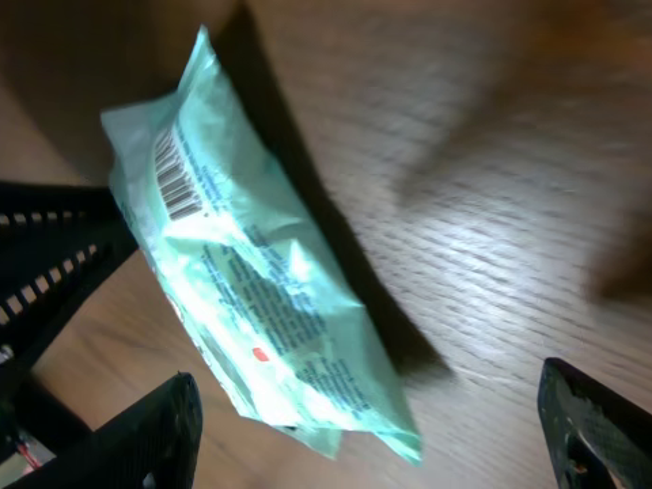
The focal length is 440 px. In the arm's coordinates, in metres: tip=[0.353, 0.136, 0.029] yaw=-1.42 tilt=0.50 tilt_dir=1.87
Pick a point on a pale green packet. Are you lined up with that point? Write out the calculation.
Pale green packet: pixel (273, 314)
Where the gripper would land: (428, 303)
Gap right in the picture ~ -0.038 m
Gap up in the picture ~ -0.002 m
Picture right, in the arm's axes = (cos(yaw), sin(yaw)) = (cos(-1.42), sin(-1.42)) = (0.150, -0.989)
Picture up, in the arm's axes = (-sin(yaw), cos(yaw)) = (0.989, 0.150)
Move = gap right * picture right + gap up * picture up = -0.038 * (0.150, -0.989) + (-0.002) * (0.989, 0.150) = (-0.008, 0.037) m
Goal = tip + move = (0.353, 0.136) + (-0.008, 0.037) = (0.345, 0.173) m
Distance to move = sqrt((-0.008)**2 + 0.037**2) = 0.038 m
Lined up (within 0.02 m)? 0.038 >= 0.02, so no
